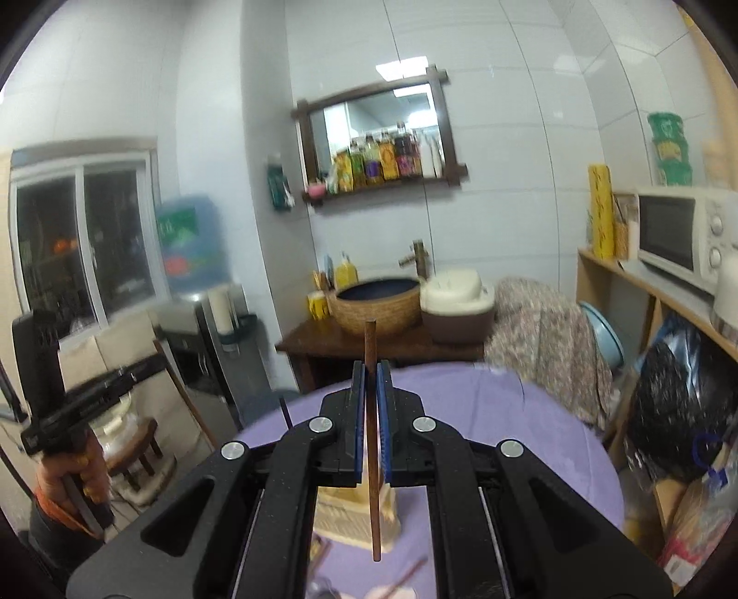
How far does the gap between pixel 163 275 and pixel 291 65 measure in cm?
129.0

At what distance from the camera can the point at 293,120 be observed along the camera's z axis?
47.78 inches

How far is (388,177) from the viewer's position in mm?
1119

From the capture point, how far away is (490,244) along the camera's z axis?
1.146m

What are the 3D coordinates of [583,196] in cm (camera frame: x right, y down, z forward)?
(93.3, -44.3, 92.5)

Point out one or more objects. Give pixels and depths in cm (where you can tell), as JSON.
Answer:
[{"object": "basket", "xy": [351, 512], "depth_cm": 24.3}, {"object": "black utensil", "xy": [286, 413]}]

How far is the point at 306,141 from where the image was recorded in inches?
48.37

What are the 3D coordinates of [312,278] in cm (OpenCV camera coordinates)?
(-28.5, -9.4, 138.8)

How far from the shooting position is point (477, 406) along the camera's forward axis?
21.51 inches

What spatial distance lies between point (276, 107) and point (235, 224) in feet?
2.023

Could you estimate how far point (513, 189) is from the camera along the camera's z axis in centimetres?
103.7

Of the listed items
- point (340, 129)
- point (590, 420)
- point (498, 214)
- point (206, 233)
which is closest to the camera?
point (590, 420)

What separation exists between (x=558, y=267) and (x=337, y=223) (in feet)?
3.494

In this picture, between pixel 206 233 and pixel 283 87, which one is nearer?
pixel 206 233

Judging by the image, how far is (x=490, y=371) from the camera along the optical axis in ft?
2.105

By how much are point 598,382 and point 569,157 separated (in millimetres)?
920

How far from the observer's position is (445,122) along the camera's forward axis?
39.71 inches

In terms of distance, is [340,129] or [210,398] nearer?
[210,398]
